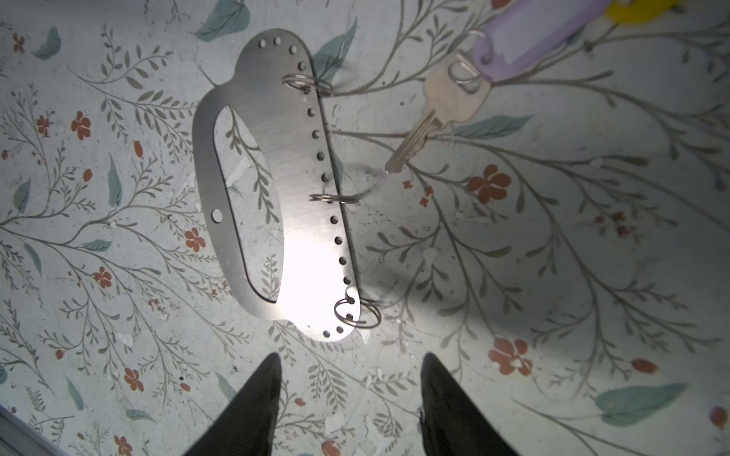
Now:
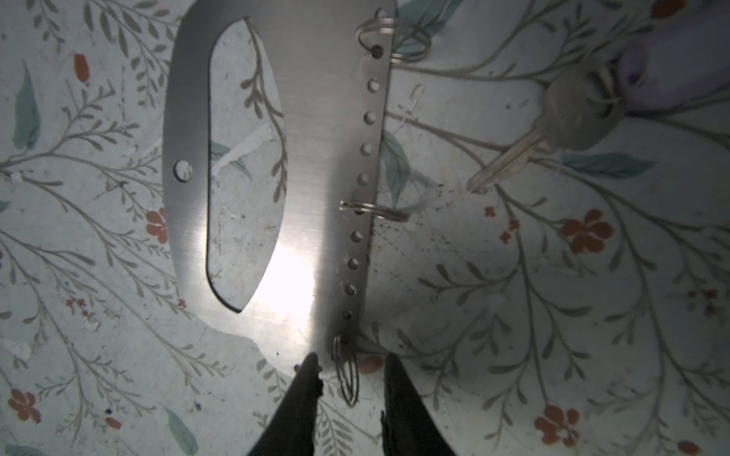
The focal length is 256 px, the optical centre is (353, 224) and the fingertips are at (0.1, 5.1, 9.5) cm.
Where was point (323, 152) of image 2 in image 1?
[294, 169]
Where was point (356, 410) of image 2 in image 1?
[343, 360]
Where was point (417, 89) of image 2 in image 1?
[335, 108]
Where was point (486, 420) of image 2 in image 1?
[446, 358]
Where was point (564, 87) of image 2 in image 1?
[436, 79]
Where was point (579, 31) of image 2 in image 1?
[440, 35]
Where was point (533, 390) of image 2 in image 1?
[480, 326]
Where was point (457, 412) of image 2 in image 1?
[421, 352]
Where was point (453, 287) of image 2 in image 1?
[393, 249]
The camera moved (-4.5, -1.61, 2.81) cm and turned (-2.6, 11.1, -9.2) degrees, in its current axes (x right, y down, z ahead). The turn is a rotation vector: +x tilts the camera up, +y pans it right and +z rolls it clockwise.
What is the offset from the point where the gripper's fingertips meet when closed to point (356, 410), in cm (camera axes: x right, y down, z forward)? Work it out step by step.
Match in image 1: (343, 360)
Lens distortion: small
With the camera's turn undone = (343, 360) rotated by (2.6, -11.1, 9.2) degrees = (272, 343)
Parallax in x = 272 − 356 = -84 px
Pixels from centre = 272 − 353 = -81 px
Depth = (focal length × move right − pixels from centre × move ahead) / parallax = (256 × (-4.5) − (-81) × 2.81) / (-84) = (-1152 − (-227.61)) / (-84) = -924.39 / (-84) = 11.0 cm
Right of the camera ≈ 0.1 cm
Down from the camera ≈ 7.5 cm
From the fingertips = (right, down, depth) − fingertips = (0.1, 7.5, 11.0) − (0.1, 5.1, 9.5) = (0.0, 2.4, 1.5) cm
Would closing now pinch that exact spot? no
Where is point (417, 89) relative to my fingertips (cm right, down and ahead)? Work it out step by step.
Match in image 1: (335, 108)
Lens distortion: small
With the camera's turn undone = (335, 108) rotated by (2.6, -11.1, 9.2) degrees = (304, 85)
Parallax in x = 304 − 417 = -113 px
Pixels from centre = 304 − 353 = -49 px
Depth = (focal length × move right − pixels from centre × move ahead) / parallax = (256 × (-4.5) − (-49) × 2.81) / (-113) = (-1152 − (-137.69)) / (-113) = -1014.31 / (-113) = 9.0 cm
Right of the camera ≈ 2.2 cm
Down from the camera ≈ -4.4 cm
From the fingertips = (right, down, depth) − fingertips = (2.2, -4.4, 9.0) − (0.1, 5.1, 9.5) = (2.1, -9.5, -0.5) cm
Would closing now pinch that exact spot? no
